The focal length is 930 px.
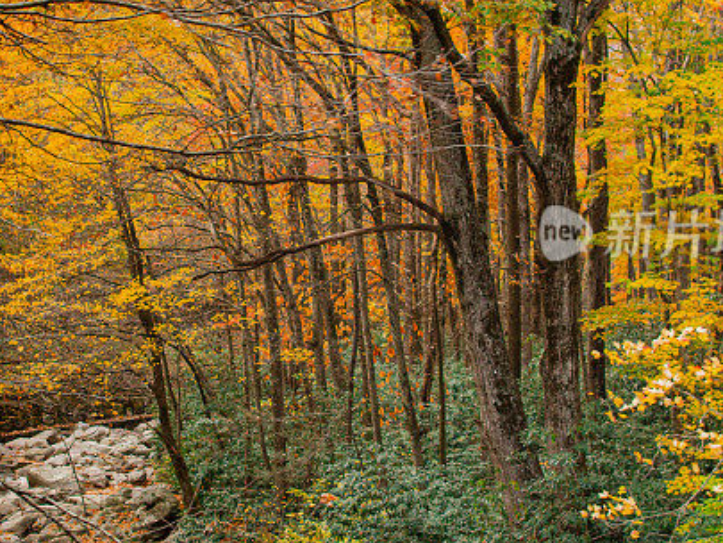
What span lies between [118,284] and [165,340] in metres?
1.22

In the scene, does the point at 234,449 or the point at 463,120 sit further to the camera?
the point at 234,449

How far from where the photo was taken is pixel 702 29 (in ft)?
53.1

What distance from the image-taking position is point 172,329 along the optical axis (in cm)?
1532

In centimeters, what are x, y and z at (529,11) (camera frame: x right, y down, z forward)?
(165, -260, 953)

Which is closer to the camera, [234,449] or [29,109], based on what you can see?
[29,109]

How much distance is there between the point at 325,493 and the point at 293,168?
4.38 m

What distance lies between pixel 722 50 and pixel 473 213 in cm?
745

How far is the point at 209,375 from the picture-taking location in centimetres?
2212

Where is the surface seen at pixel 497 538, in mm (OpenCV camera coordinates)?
(1417, 2862, 10460)

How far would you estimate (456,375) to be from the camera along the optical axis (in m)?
20.5

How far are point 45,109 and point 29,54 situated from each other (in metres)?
8.47

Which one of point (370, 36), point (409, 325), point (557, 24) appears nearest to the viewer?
point (557, 24)

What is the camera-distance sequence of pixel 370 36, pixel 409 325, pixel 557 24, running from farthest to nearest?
1. pixel 409 325
2. pixel 370 36
3. pixel 557 24

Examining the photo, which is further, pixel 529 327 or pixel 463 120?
pixel 529 327

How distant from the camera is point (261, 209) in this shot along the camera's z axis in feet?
51.5

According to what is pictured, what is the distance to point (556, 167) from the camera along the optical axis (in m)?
11.4

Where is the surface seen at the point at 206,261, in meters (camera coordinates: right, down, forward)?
(-2.88, -0.18, 17.02)

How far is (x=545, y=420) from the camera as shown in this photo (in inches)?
519

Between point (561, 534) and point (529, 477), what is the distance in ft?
3.03

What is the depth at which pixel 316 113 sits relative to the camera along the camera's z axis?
9.69m

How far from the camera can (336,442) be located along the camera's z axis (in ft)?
53.7

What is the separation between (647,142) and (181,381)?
1238cm
